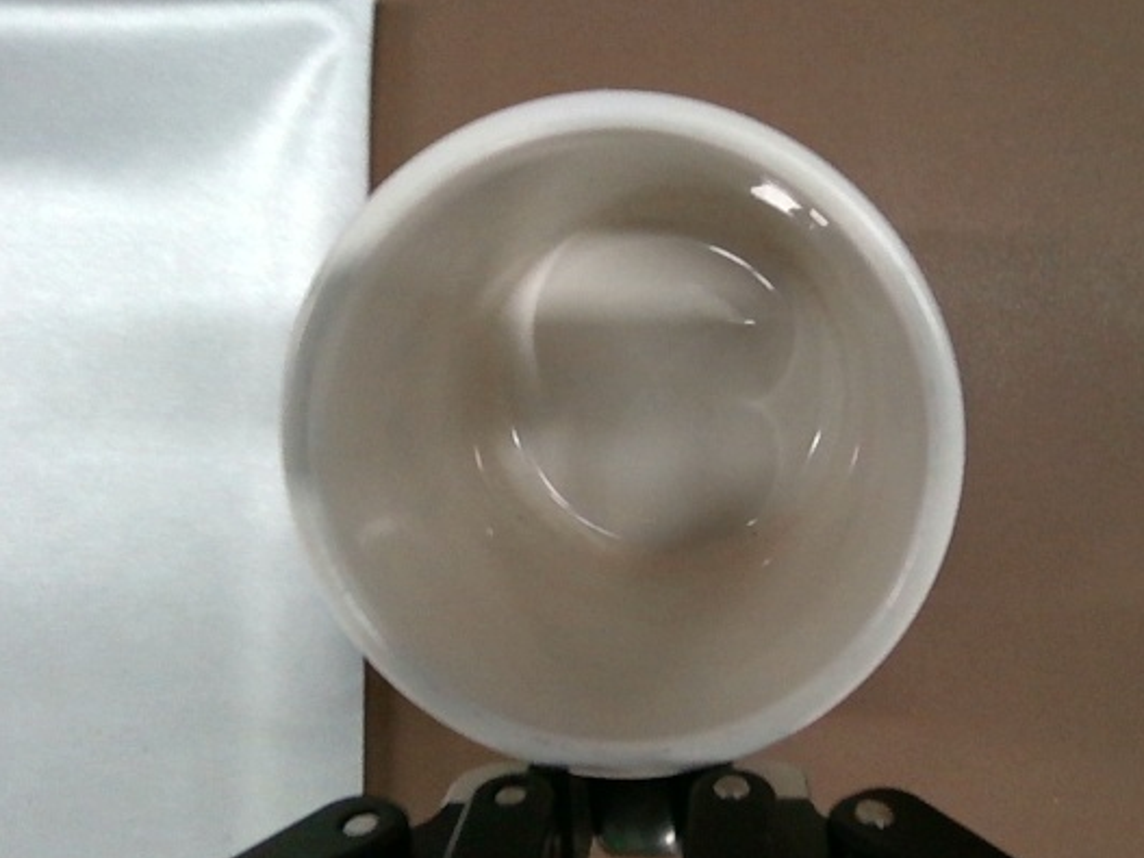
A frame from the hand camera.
Looking at the white mug at pixel x=621, y=422, how wide is it (mm)?
About 107 mm
